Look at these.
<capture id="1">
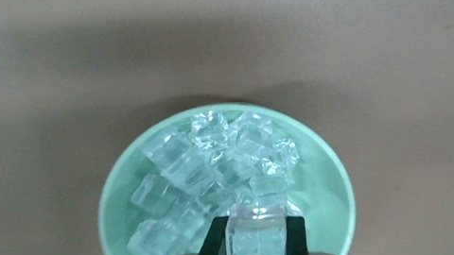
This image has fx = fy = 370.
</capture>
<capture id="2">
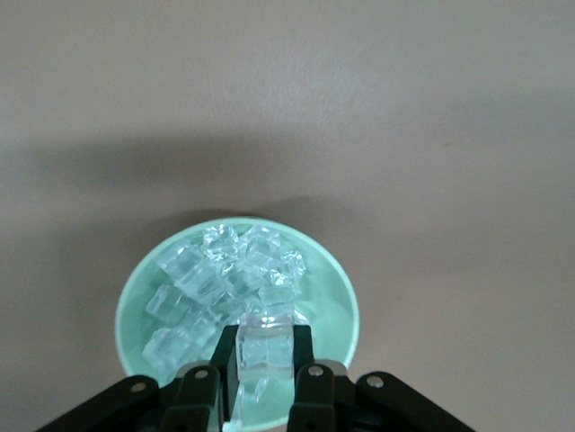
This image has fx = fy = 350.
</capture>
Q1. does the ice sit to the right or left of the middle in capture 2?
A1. left

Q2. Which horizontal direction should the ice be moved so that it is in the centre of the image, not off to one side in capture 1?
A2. right

